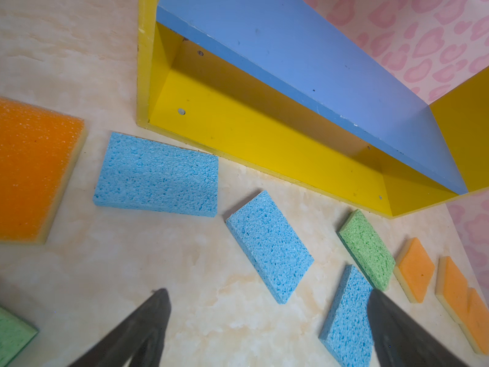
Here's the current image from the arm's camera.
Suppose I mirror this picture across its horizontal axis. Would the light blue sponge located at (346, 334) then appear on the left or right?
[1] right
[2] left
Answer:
[1]
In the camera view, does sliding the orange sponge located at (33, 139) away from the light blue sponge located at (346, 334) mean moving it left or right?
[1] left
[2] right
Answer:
[1]
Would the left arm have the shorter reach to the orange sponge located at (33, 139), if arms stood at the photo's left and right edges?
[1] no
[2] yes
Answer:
[2]
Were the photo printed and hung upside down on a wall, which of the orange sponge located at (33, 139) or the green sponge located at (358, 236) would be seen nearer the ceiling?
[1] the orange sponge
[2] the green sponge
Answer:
[2]
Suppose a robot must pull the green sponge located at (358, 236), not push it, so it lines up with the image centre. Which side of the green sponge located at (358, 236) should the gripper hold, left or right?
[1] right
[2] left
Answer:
[2]
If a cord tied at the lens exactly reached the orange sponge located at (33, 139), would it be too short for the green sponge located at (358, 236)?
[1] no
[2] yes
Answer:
[2]
